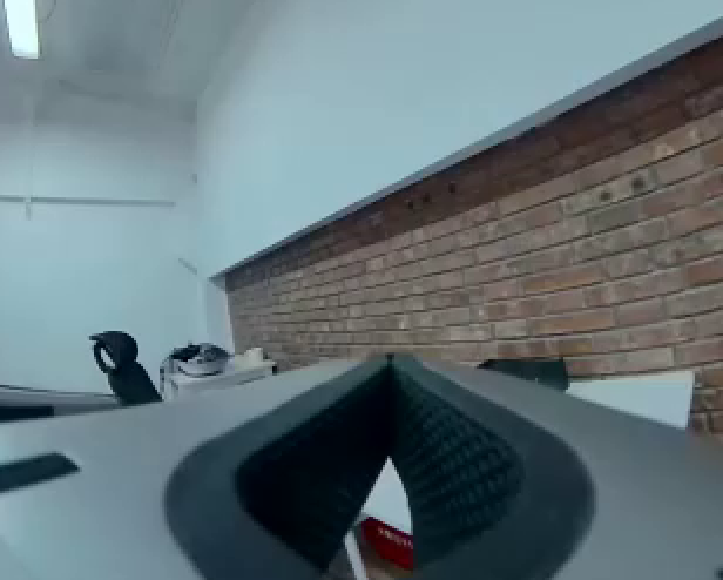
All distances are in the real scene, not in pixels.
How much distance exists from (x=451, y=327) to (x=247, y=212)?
1484mm

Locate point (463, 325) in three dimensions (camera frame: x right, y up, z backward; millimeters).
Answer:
(327, -122, -1152)

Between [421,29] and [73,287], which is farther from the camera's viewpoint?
[73,287]

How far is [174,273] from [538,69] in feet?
10.508

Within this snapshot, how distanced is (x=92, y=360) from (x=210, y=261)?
1312 mm

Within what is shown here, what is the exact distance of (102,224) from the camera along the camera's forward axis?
2.762m

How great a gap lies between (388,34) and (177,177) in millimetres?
2798

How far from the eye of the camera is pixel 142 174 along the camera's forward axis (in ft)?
9.597

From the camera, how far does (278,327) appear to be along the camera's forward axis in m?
2.288

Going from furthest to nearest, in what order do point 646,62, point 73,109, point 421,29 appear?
point 73,109
point 421,29
point 646,62

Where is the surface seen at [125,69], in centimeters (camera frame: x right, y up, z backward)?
(-215.4, 178.3, -242.2)

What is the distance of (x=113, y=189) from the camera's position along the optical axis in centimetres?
280.6

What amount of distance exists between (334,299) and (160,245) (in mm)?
2134

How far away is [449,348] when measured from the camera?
1.213 meters

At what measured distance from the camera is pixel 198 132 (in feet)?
9.967

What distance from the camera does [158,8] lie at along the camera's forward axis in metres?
1.819

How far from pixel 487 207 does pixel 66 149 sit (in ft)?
11.806

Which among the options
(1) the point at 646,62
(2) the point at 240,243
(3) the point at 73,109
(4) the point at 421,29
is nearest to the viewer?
(1) the point at 646,62

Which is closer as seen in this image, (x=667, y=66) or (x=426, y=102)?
(x=667, y=66)

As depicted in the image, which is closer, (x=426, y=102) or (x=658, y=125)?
(x=658, y=125)

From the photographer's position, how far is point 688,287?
62.4 cm

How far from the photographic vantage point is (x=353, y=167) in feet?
4.085

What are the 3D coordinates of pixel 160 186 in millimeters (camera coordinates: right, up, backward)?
(-1893, 867, -3009)
